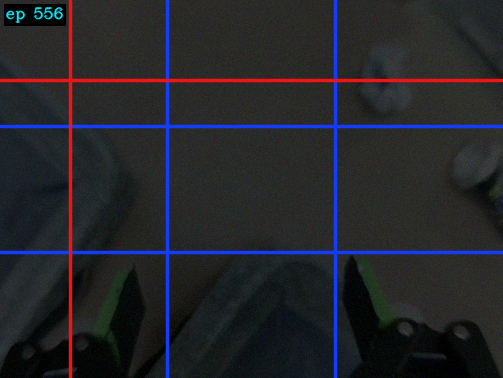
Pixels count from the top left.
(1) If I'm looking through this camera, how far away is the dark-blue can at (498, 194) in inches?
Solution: 10.9 inches
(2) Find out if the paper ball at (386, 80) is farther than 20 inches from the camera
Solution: nope
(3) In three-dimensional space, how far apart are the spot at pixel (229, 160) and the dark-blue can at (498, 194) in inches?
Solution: 9.2 inches
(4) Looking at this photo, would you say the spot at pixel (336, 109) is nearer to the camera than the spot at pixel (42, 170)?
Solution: nope
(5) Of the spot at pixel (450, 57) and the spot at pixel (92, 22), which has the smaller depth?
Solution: the spot at pixel (92, 22)
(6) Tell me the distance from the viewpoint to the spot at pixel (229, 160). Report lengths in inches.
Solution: 10.7 inches
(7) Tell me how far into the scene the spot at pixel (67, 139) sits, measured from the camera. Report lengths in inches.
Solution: 9.1 inches
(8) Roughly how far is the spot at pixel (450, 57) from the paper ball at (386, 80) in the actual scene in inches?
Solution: 4.9 inches
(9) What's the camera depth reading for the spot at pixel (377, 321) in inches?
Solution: 4.0 inches
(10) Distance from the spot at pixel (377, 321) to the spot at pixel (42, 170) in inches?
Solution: 9.3 inches
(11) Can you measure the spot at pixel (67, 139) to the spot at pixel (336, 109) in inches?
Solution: 8.2 inches
